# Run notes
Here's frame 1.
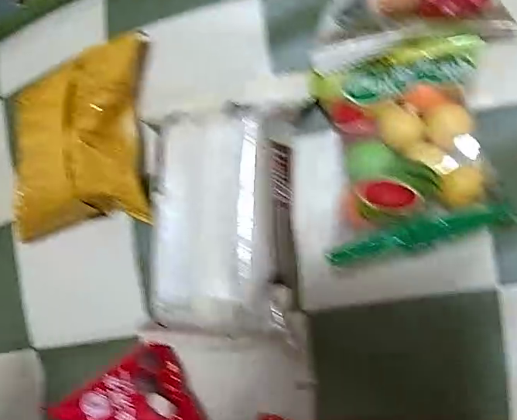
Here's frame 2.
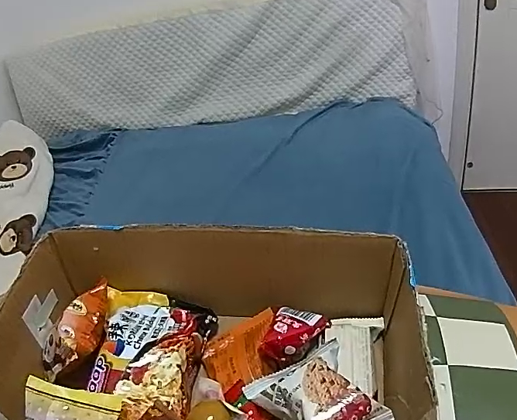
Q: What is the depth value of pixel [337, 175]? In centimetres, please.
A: 131.2
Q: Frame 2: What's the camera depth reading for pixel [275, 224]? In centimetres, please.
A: 117.8
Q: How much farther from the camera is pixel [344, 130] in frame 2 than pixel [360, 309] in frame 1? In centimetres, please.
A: 135.1
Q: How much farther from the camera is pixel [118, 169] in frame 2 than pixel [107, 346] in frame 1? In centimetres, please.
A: 134.9
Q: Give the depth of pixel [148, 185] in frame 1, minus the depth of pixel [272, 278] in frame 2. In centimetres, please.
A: -21.2
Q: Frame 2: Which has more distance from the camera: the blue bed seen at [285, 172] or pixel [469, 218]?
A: blue bed seen at [285, 172]
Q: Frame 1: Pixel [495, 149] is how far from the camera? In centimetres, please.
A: 16.8
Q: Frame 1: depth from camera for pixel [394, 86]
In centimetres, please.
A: 18.3
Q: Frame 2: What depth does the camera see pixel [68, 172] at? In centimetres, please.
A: 161.3
